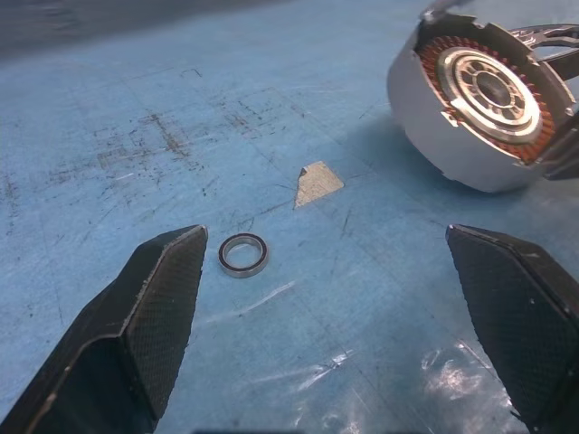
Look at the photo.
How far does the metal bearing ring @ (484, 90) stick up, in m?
Around 0.047 m.

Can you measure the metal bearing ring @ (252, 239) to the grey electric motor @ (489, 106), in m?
Around 0.123 m.

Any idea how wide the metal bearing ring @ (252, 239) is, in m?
Around 0.020 m.

